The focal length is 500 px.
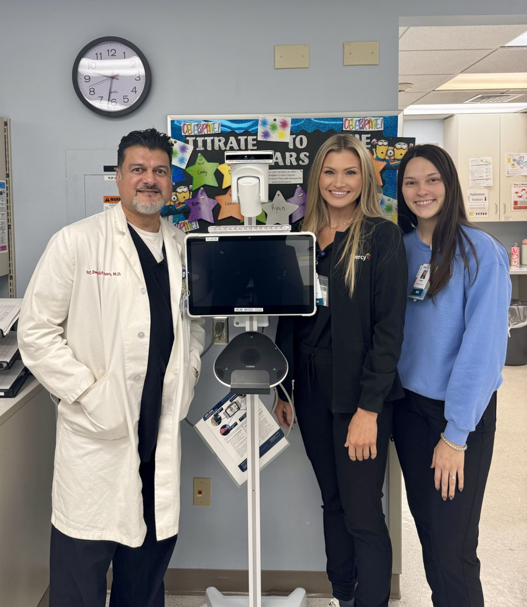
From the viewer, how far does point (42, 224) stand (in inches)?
80.0

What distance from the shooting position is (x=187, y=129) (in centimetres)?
196

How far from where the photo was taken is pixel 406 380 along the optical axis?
158cm

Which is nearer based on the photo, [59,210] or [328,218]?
[328,218]

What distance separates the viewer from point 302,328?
1646 mm

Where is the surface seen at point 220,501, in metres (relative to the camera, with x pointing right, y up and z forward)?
(-0.18, -0.84, 2.11)

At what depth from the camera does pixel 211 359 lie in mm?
2062

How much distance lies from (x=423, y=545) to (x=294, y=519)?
0.61 meters

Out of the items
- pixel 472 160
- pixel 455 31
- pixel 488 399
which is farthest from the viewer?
pixel 472 160

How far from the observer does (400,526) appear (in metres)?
2.03

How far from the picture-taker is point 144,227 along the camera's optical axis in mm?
1636

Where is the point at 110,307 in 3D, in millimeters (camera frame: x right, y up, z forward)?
(-467, -12, 1518)

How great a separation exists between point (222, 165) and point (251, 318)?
763mm

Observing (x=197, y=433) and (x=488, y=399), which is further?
(x=197, y=433)

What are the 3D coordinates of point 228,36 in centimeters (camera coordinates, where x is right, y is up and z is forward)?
(-14, 105, 195)

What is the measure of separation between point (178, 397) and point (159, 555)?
1.95 feet

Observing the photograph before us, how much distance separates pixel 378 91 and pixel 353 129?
18cm

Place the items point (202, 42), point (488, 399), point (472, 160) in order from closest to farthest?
1. point (488, 399)
2. point (202, 42)
3. point (472, 160)

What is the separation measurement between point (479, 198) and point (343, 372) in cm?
458

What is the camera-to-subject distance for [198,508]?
211cm

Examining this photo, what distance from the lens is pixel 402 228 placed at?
1825mm

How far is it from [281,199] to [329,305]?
0.62 metres

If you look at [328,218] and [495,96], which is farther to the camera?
[495,96]
